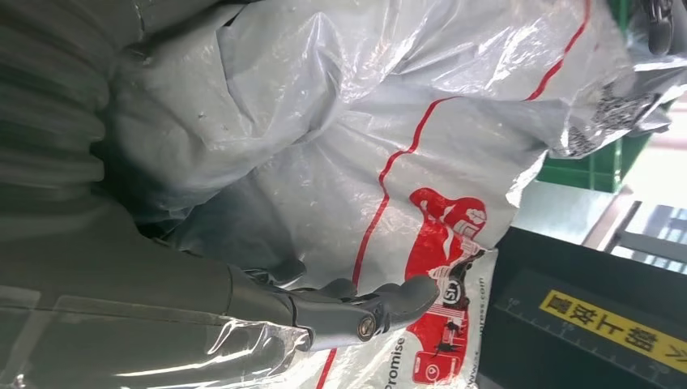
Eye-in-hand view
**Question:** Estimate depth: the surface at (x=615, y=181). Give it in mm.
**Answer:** 488 mm

